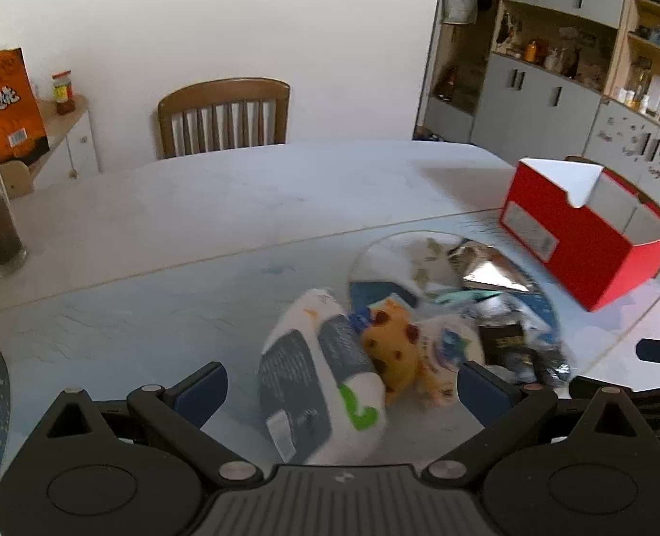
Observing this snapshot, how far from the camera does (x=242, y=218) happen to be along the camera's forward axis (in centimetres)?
44.1

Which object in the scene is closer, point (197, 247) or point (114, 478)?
point (114, 478)

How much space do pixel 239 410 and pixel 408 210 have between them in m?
0.36

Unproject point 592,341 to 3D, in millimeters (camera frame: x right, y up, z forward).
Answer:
(301, -83, 322)

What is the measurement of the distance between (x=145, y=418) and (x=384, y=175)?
557 mm

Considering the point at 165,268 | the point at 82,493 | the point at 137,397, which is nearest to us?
the point at 82,493

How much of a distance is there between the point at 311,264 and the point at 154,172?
1.153 ft

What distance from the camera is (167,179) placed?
1.675 ft

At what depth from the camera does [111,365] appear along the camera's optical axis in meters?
0.26

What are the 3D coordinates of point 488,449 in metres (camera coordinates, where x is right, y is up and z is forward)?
(0.033, -0.038, 0.062)

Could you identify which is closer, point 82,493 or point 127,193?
point 82,493

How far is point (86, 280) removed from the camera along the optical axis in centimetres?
33.3

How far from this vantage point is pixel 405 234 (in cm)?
44.8

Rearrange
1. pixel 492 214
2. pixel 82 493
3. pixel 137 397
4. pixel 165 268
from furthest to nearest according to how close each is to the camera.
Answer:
pixel 492 214 > pixel 165 268 > pixel 137 397 > pixel 82 493

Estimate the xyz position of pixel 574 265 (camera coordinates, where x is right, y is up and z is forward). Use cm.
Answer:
(31.2, 0.5, 37.9)

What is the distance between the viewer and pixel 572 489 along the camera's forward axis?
1.67 inches

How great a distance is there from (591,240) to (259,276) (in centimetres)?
39.3

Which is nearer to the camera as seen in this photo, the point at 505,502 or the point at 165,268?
the point at 505,502

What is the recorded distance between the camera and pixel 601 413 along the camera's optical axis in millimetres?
64

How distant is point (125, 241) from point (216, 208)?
0.13 meters

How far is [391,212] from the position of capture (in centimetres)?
48.9

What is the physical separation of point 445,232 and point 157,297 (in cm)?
36.5

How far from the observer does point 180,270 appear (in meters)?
0.36
